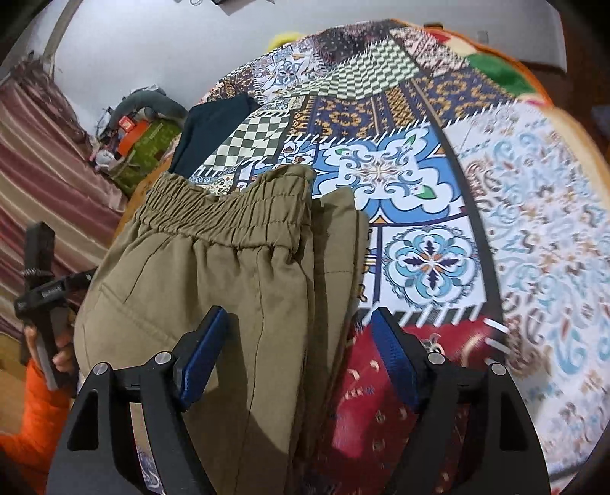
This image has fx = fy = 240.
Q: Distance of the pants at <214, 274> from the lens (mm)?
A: 138mm
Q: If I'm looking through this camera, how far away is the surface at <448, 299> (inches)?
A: 4.2in
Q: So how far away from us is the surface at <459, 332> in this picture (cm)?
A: 9.4cm
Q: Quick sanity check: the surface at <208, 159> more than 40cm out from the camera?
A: no
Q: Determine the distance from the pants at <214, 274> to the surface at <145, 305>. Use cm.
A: 5.2cm
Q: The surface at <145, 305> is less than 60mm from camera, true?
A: no
